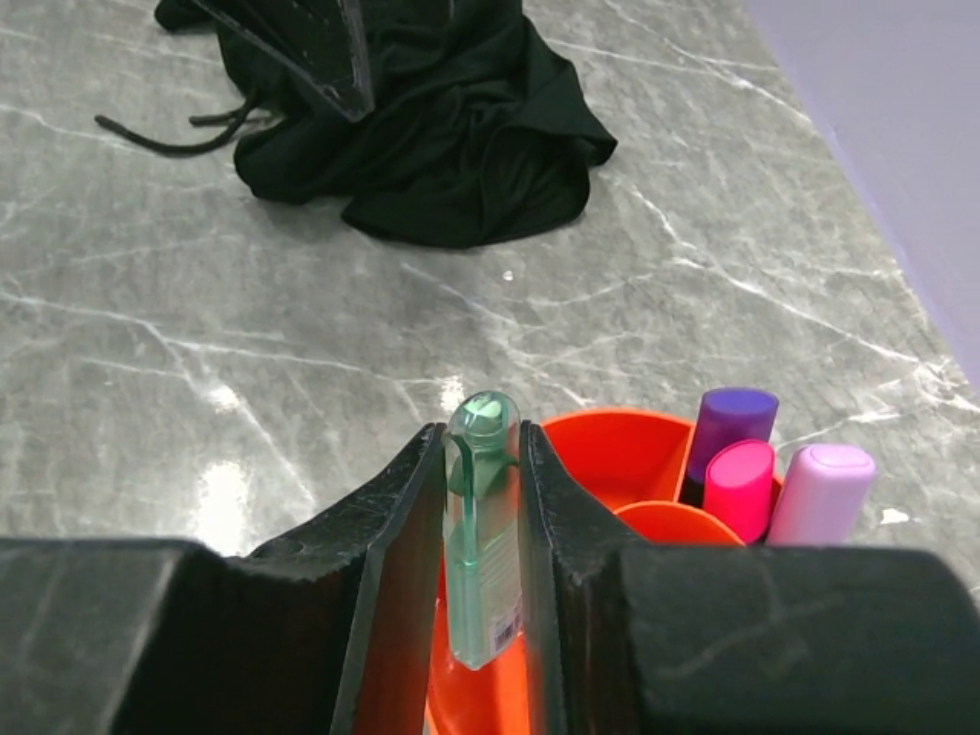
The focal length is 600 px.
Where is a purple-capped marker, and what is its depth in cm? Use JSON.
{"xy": [829, 481], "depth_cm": 18.2}
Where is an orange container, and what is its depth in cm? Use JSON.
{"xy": [623, 455], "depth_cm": 25.2}
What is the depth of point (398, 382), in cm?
33.6
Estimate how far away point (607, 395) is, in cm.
34.2
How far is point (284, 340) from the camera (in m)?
0.342
